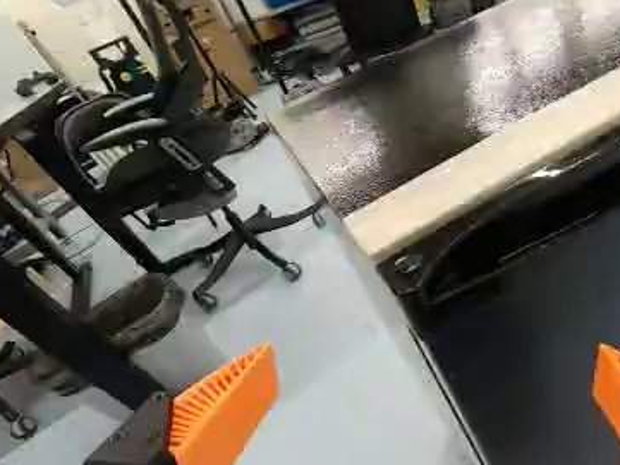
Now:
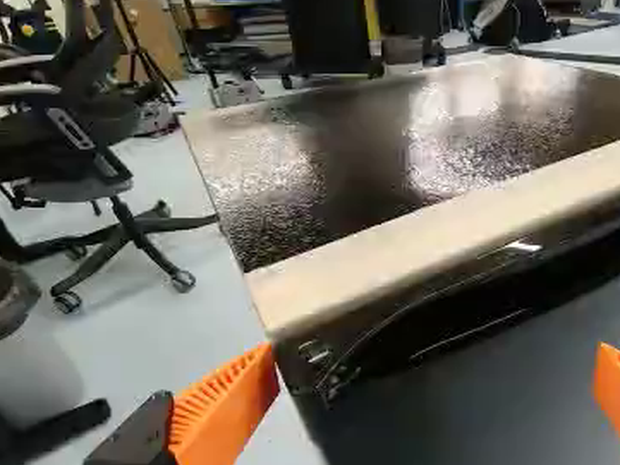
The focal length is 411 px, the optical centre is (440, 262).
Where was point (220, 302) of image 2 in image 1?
[324, 283]
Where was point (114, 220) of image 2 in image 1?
[228, 228]
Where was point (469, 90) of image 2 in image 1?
[521, 23]
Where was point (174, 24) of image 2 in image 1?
[241, 43]
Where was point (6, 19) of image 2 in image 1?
[106, 71]
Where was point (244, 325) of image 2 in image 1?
[348, 298]
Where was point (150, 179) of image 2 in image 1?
[249, 186]
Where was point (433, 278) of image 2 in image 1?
[505, 193]
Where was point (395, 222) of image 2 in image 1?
[464, 154]
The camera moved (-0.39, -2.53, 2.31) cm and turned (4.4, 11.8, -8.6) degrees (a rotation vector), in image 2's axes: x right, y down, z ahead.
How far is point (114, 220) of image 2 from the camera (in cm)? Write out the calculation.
In image 1: (228, 228)
Lens distortion: small
Corrected for the turn = (228, 228) rotated by (-4.4, -11.8, 8.6) degrees = (115, 215)
Shift in y = 215 - 220 = -5 px, too small to triangulate
Estimated depth: about 186.2 cm
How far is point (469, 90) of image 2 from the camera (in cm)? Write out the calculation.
In image 1: (521, 23)
Lens distortion: small
Corrected for the turn = (521, 23) rotated by (-4.4, -11.8, 8.6) degrees = (464, 77)
Shift in y = 77 - 90 = -13 px
Pixels from centre = 77 - 262 = -185 px
Depth = (focal length * move down - pixels from centre * move ahead) / shift = (411 * (-2.53) - (-185) * 2.31) / (-13) = (-1039.83 - (-427.35)) / (-13) = -612.48 / (-13) = 47.1 cm
